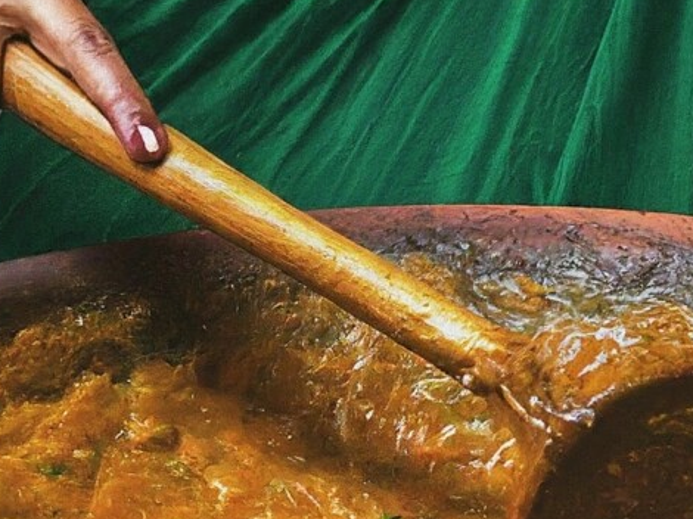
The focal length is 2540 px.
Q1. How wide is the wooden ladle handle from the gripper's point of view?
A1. 1.9 centimeters

